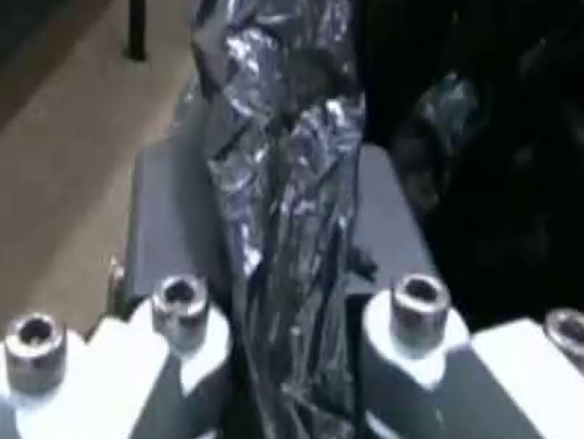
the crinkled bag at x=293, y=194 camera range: 10.0 cm.
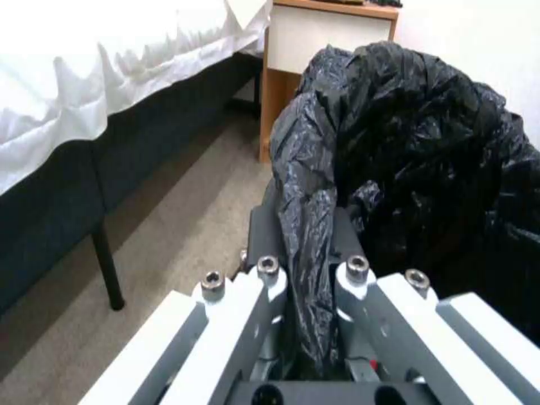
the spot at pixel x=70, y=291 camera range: 61.9 cm.
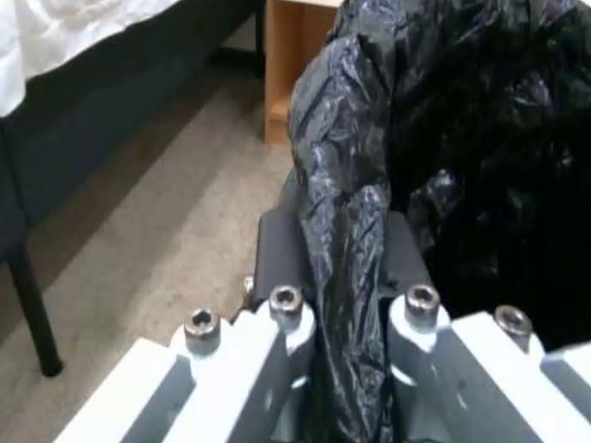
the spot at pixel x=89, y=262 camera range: 75.2 cm.
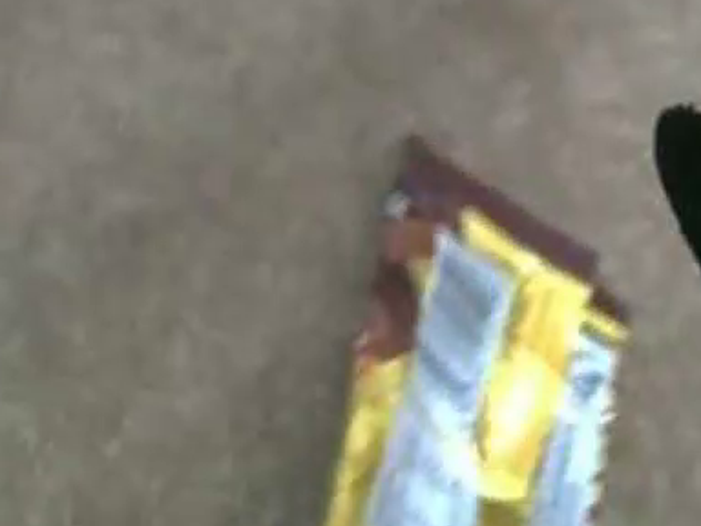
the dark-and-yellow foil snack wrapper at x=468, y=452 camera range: 23.8 cm.
